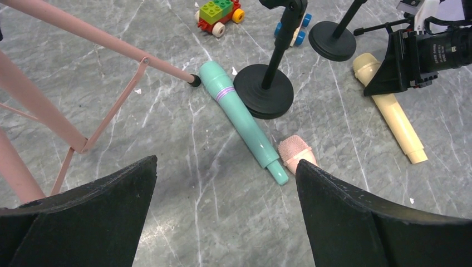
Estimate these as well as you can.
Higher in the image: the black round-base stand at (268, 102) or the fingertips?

The black round-base stand at (268, 102)

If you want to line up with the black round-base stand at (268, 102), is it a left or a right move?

Right

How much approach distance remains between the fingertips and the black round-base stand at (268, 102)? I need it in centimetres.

23.2 cm

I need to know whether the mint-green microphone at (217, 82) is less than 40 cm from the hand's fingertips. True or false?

True

